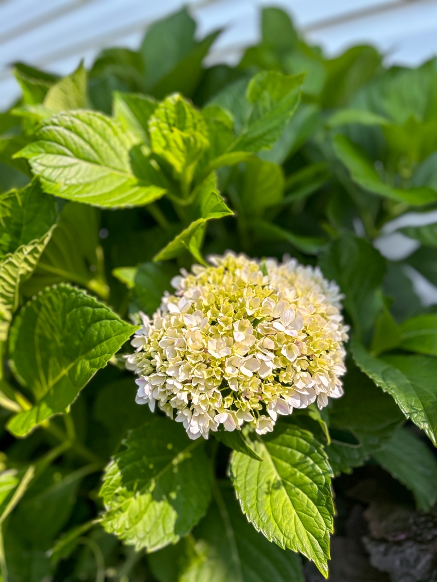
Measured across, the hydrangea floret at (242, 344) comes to 6 inches.
